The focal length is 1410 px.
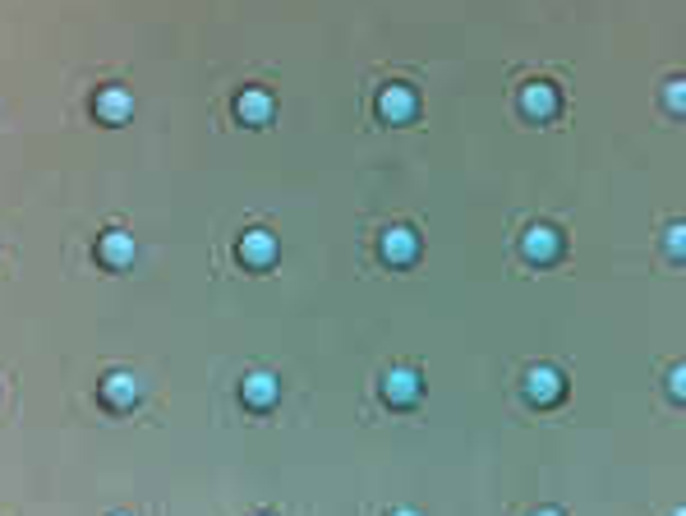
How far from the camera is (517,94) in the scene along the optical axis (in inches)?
9.89

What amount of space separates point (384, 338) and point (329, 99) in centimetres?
4.4

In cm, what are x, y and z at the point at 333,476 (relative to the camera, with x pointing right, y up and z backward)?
(-0.2, -3.9, -24.9)

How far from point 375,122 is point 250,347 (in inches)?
1.80

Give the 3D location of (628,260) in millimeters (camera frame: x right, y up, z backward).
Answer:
(51, 0, -248)

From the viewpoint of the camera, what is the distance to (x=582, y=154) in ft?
0.819

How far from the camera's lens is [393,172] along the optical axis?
0.825 feet

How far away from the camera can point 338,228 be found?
0.251 m

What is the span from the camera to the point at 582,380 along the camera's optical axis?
247 mm

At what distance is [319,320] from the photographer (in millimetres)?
251

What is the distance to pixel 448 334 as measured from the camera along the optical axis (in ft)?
0.817

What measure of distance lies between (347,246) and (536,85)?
0.044m

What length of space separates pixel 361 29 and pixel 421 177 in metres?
0.028

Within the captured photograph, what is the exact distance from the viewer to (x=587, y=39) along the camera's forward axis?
0.823 ft

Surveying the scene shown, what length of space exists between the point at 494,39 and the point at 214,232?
6.0cm

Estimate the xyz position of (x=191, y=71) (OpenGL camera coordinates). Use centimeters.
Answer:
(-2.7, 3.3, -25.5)

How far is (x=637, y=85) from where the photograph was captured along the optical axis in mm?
250

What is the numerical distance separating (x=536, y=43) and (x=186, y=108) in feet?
0.206
